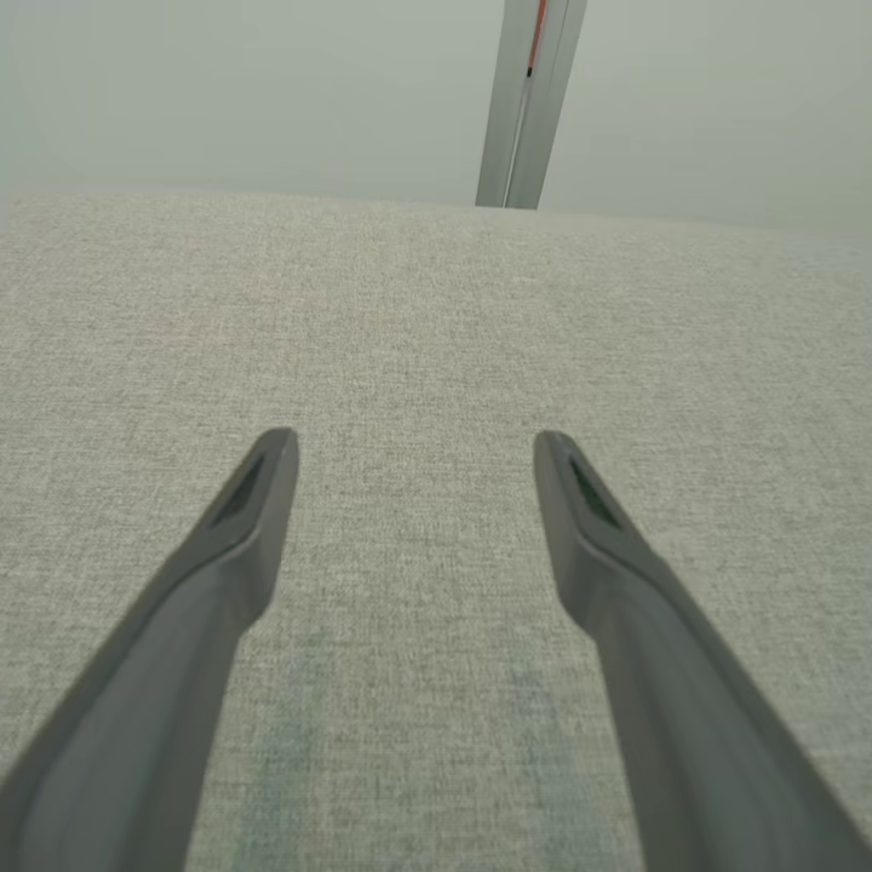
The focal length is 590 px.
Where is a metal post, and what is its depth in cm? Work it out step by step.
Location: (527, 103)
Opposite edges: (491, 97), (560, 107)
Span in pixels = √((560 − 491)² + (107 − 97)²) = 70 px
Real span ≈ 7.2 cm
Depth = focal length × real span / span in pixels = 590 × 7.2 / 70 = 60.7 cm
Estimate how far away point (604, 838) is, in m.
0.114
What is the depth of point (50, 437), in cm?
17.9
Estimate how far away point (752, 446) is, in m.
0.194
